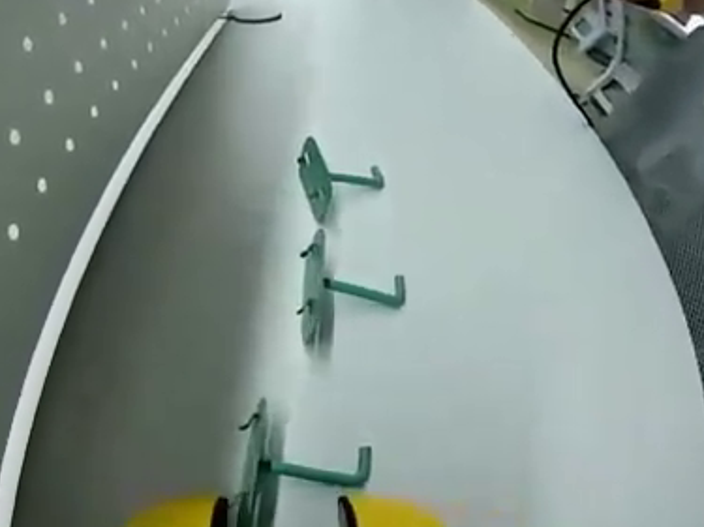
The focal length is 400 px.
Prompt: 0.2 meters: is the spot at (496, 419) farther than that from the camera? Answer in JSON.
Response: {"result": false}

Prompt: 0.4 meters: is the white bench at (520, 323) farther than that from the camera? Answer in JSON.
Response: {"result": false}

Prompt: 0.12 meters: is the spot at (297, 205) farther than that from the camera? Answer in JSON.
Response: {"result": true}

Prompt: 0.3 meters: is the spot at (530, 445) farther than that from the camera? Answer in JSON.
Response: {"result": false}

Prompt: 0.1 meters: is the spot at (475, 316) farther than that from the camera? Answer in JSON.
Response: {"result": true}

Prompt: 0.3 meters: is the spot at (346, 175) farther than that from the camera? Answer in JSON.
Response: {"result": false}

